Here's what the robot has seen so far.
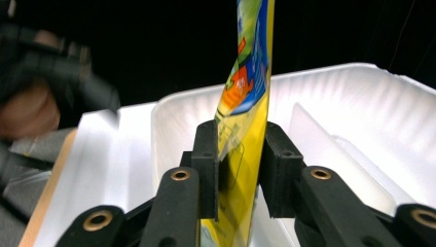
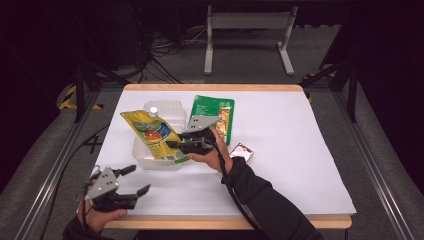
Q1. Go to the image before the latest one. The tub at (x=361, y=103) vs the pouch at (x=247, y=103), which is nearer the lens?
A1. the pouch

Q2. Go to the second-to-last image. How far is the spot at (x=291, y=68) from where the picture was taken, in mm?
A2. 1251 mm

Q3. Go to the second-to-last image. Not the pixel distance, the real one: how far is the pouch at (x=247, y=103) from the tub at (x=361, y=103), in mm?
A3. 222 mm

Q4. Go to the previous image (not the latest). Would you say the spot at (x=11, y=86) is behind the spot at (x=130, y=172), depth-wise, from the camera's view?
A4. no

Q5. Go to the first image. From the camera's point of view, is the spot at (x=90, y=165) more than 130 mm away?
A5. yes

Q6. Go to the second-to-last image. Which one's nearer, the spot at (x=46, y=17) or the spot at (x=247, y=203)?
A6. the spot at (x=247, y=203)

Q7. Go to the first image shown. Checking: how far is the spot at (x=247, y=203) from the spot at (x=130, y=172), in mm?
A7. 210 mm

